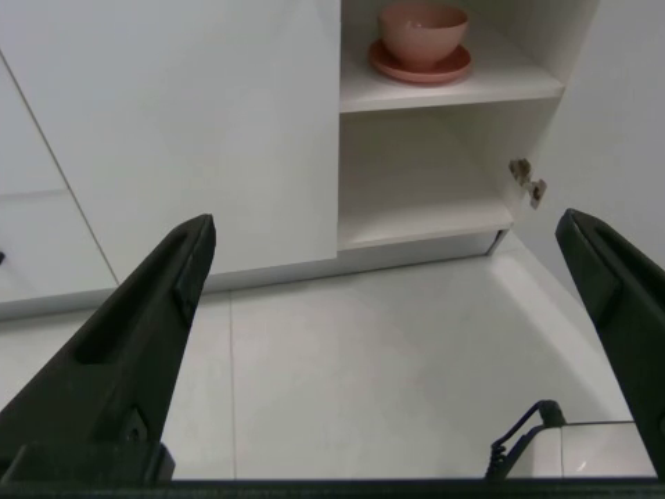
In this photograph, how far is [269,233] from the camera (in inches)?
28.62

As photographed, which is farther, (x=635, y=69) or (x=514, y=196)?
(x=514, y=196)

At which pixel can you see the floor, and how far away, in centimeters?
(359, 359), 75.1 centimeters

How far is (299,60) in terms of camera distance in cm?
55.5

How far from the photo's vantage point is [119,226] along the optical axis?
2.173 feet

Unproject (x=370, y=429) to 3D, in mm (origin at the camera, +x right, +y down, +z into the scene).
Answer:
(57, 270, 670)

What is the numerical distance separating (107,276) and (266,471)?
383 mm

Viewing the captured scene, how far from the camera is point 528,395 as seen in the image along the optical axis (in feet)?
2.323

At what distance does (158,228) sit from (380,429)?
1.456ft

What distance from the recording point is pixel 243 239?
72.6 cm

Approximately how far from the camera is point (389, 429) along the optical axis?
2.197 ft

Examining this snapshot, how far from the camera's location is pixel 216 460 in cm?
63.7

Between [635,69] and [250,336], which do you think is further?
[250,336]

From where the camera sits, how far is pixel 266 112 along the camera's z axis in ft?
1.940

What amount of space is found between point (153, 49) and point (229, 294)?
44.8 centimetres

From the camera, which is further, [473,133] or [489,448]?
[473,133]

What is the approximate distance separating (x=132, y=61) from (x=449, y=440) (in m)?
0.652

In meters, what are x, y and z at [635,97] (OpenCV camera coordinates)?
(0.386, -0.194, 0.554)
